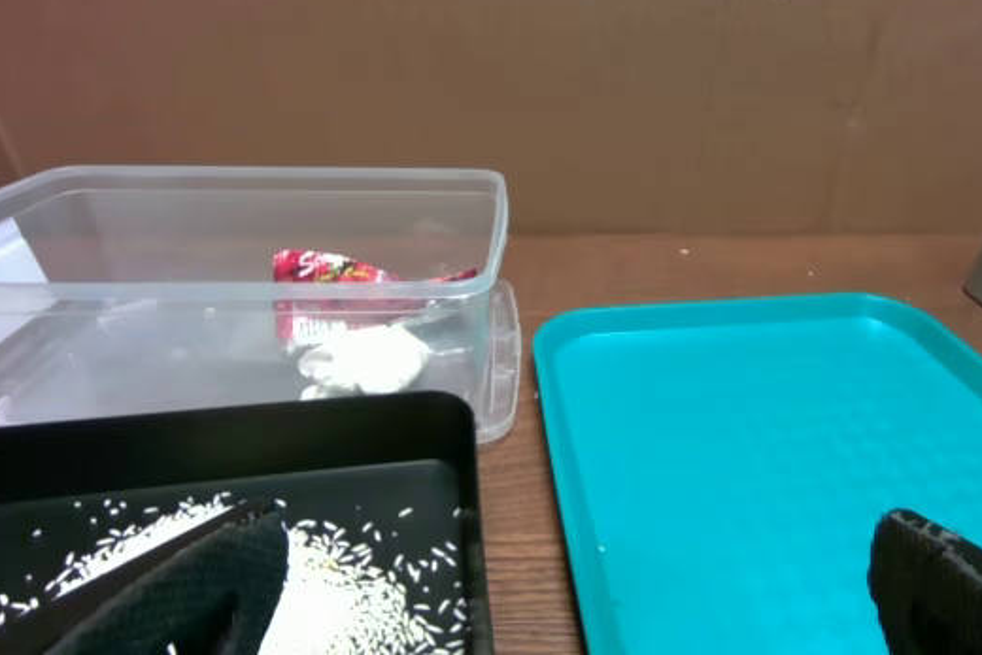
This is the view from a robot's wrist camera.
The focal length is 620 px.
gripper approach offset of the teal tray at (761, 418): 10 inches
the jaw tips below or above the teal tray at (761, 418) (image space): below
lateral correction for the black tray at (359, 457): 5 inches to the left
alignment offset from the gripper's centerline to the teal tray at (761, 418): 4 inches to the right, 6 inches down
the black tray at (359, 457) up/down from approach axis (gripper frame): 5 inches down
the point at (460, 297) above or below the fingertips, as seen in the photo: above
